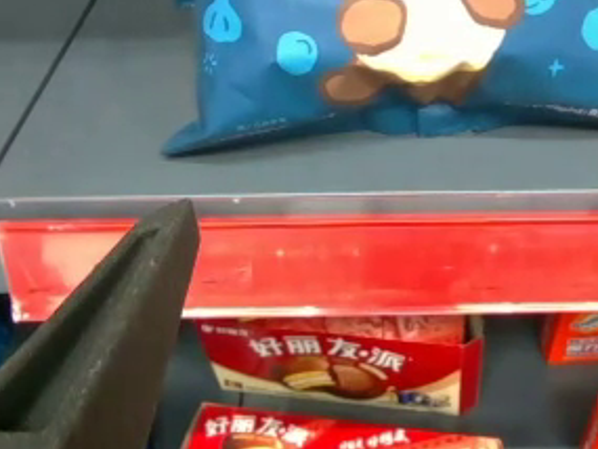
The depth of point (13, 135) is 318 millimetres.
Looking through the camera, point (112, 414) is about 89 millimetres away.
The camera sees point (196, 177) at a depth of 283 millimetres.
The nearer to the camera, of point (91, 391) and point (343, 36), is point (91, 391).
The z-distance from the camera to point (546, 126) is 276 millimetres.
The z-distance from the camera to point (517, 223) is 253 millimetres.
